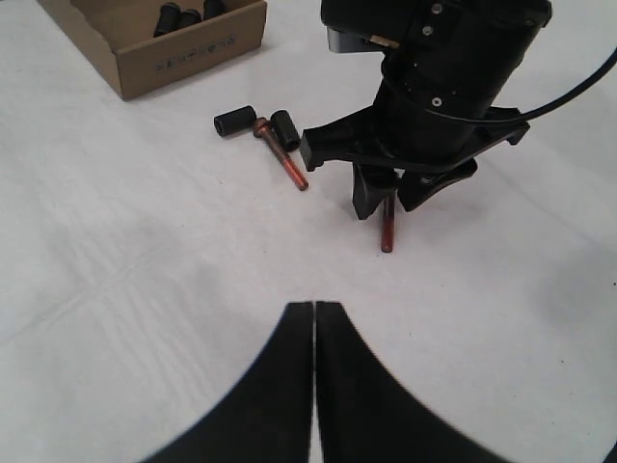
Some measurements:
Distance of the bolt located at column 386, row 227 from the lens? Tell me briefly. About 39.0 cm.
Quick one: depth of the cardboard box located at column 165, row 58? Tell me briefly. Its depth is about 39.4 cm.
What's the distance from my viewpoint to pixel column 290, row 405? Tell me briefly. Its depth is about 7.3 cm.
